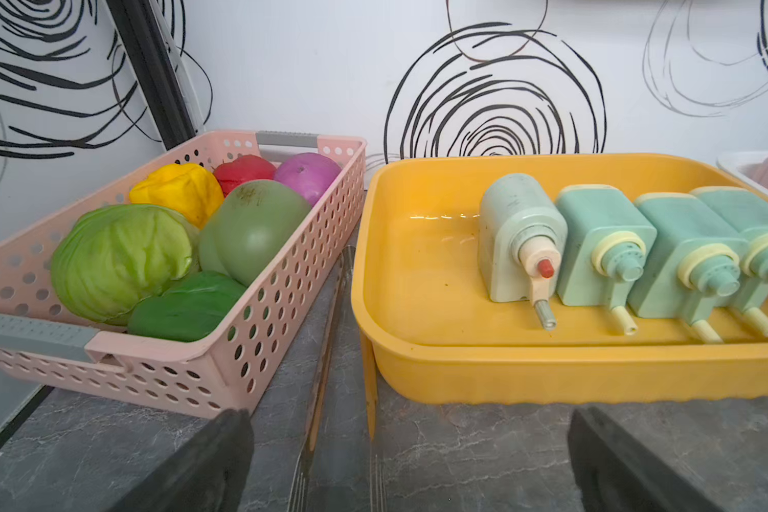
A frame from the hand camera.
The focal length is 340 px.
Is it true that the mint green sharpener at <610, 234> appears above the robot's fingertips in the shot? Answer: Yes.
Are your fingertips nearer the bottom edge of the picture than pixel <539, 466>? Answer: No.
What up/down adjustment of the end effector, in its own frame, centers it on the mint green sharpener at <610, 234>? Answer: It's 2.9cm down.
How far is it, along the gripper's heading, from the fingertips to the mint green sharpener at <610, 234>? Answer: 15.9cm.
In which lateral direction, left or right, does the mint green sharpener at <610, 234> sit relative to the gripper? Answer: For the mint green sharpener at <610, 234>, it's right.
